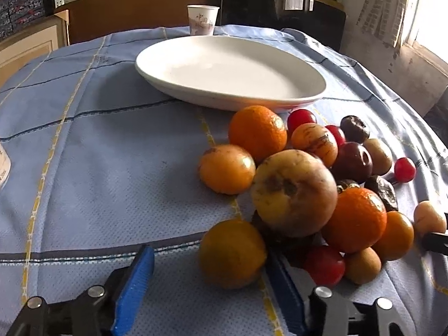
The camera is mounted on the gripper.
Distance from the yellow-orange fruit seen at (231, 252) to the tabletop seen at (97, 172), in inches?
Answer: 5.1 in.
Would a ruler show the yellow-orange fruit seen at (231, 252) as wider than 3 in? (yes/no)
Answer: No.
